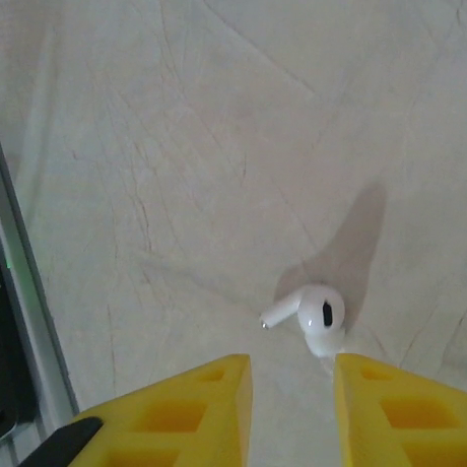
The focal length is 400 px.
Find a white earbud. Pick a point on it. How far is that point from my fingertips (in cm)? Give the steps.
Where the fingertips would meet: at (292, 375), depth: about 9.3 cm
White earbud: at (318, 305), depth: about 12.7 cm
Ahead = object depth - fingertip depth = 12.7 - 9.3 = 3.4 cm
Right of the fingertips: about 0.9 cm
Down from the fingertips: about -0.9 cm
Distance = sqrt(ahead^2 + right^2 + down^2) = sqrt(3.4^2 + 0.9^2 + (-0.9)^2) = 3.6 cm
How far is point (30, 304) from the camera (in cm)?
21.8
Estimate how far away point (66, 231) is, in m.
0.208
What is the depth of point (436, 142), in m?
0.123
